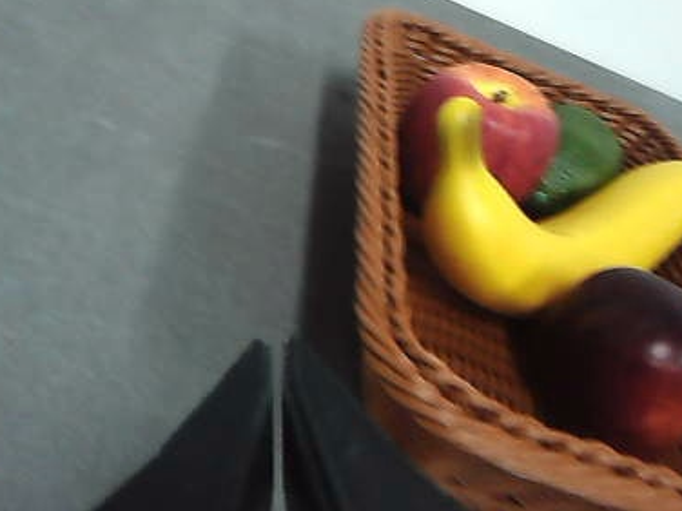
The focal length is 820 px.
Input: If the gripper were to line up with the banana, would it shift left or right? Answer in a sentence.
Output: From the hand's current position, the banana is to the right.
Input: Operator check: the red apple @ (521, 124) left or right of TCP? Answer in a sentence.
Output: With respect to the fingers, the red apple @ (521, 124) is located on the right.
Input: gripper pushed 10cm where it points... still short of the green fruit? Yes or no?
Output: yes
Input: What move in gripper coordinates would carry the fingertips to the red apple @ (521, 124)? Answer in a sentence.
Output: The TCP reaches the red apple @ (521, 124) after a tool-frame translation of 10.3cm right, 3.6cm down and 23.4cm forward.
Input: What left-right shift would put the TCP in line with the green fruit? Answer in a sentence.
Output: The lateral offset of the green fruit from the gripper fingertips is 14.9cm right.
